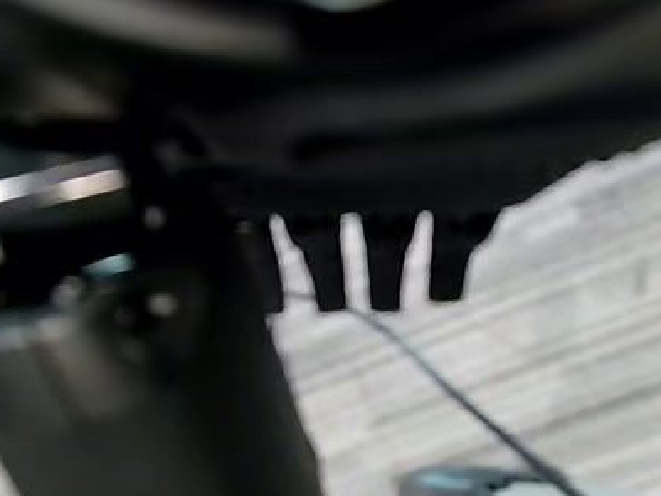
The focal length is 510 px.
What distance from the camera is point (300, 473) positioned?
78 mm

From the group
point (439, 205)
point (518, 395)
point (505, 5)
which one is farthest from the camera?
point (518, 395)

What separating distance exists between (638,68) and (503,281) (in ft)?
1.804

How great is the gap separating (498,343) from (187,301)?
54.2 centimetres

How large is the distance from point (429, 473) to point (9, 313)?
0.556 meters

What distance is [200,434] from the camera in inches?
2.57

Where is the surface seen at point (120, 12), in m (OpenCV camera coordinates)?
(-0.017, -0.019, 0.046)

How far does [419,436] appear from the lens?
56.2 cm

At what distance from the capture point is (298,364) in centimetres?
62.4

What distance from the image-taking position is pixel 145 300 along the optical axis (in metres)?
0.063

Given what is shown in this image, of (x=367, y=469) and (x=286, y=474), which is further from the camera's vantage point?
(x=367, y=469)

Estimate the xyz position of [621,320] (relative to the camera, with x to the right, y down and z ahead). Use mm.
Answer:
(326, 80, 528)

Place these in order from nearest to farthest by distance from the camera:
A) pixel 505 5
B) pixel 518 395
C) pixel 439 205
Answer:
pixel 505 5
pixel 439 205
pixel 518 395

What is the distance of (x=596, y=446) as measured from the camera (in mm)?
505

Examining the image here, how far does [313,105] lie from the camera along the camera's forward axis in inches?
2.06

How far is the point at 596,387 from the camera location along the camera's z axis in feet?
1.702

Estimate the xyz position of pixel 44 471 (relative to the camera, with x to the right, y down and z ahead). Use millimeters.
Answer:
(-35, 28, 64)

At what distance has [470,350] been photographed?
55.8cm

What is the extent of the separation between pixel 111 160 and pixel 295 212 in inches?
0.86

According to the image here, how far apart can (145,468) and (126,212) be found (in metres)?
0.032

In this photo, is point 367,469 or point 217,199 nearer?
point 217,199

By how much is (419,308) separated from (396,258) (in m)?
0.474

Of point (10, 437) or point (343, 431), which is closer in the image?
point (10, 437)
